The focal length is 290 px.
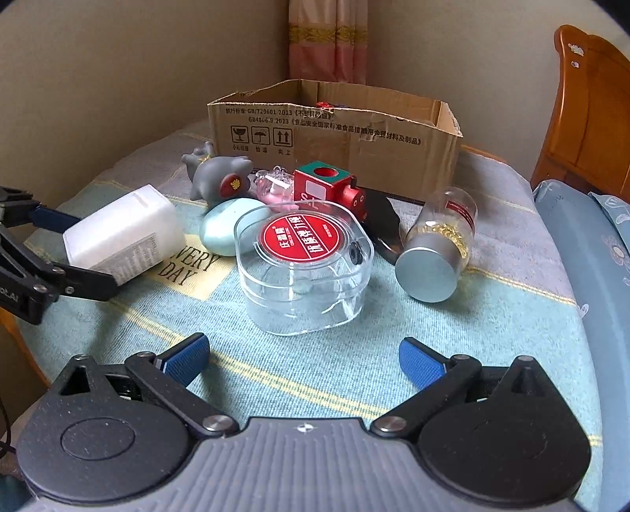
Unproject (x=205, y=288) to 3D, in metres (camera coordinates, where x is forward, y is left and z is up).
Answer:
(0.183, 0.065, -0.012)

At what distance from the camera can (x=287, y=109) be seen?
24.0cm

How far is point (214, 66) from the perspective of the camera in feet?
1.69

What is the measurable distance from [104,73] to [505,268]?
1.893 feet

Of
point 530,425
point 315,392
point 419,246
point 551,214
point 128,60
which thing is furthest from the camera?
point 551,214

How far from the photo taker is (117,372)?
78 mm

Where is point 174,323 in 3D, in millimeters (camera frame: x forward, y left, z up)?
(161, 78, -32)

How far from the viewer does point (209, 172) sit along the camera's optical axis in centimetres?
22.6

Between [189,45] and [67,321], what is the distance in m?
0.56

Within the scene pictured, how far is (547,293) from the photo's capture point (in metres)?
0.18

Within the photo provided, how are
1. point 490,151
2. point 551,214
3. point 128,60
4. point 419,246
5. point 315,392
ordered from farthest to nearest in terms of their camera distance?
1. point 490,151
2. point 551,214
3. point 128,60
4. point 419,246
5. point 315,392

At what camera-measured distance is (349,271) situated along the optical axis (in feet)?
0.47

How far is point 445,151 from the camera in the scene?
21.6 cm

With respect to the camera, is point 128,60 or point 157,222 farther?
point 128,60

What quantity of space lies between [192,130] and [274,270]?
39.1 cm

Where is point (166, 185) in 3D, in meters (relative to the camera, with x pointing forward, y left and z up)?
(0.287, 0.152, 0.093)

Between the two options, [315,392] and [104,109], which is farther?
[104,109]

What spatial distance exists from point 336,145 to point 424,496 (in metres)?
0.26

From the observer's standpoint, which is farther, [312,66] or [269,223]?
[312,66]

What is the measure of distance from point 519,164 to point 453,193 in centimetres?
107.1

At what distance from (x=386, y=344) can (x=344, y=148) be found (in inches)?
7.02

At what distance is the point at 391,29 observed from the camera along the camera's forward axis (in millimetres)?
765

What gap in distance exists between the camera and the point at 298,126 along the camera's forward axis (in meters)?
0.25
